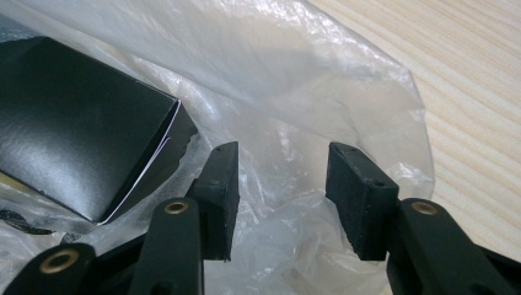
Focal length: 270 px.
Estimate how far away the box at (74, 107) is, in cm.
9.8
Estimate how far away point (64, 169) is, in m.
0.092
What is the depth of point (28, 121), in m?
0.097
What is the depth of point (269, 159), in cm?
13.9
